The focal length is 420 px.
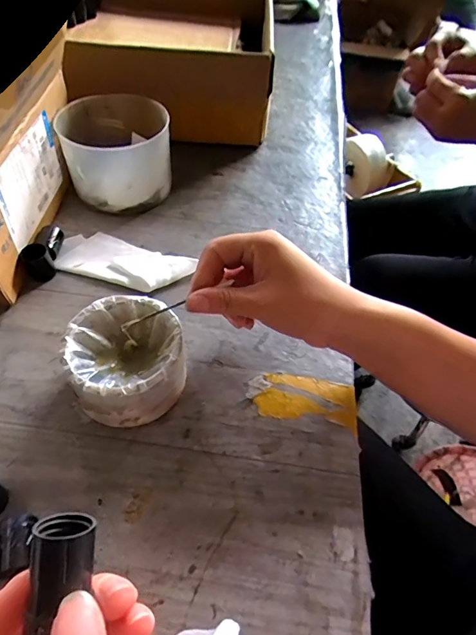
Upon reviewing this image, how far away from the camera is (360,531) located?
0.28 metres

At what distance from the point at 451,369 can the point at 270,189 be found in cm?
29.8

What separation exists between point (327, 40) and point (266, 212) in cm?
55.5

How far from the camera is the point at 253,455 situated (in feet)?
0.99

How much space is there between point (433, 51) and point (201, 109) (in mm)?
328

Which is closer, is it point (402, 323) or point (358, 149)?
point (402, 323)

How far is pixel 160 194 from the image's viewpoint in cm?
46.6

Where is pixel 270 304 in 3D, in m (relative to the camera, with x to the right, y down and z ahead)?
(0.022, -0.008, 0.284)

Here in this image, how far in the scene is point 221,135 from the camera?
0.53m

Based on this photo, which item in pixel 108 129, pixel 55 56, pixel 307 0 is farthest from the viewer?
pixel 307 0

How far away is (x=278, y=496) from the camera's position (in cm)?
28.7

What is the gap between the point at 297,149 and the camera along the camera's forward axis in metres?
0.56

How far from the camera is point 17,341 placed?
0.35 m

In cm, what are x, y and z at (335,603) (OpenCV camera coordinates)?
(5.7, 16.8, 24.9)

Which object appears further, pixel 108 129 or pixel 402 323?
pixel 108 129

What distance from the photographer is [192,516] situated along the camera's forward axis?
273mm

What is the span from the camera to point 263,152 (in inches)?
21.60

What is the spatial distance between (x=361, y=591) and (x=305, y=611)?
0.121ft

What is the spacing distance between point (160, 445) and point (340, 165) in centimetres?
41.4

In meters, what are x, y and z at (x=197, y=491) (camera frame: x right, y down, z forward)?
(-0.027, 0.117, 0.284)

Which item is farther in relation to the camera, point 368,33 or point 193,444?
point 368,33

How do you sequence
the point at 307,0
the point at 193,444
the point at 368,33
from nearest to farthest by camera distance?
the point at 193,444 < the point at 307,0 < the point at 368,33

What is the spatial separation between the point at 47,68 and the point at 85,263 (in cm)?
18.0
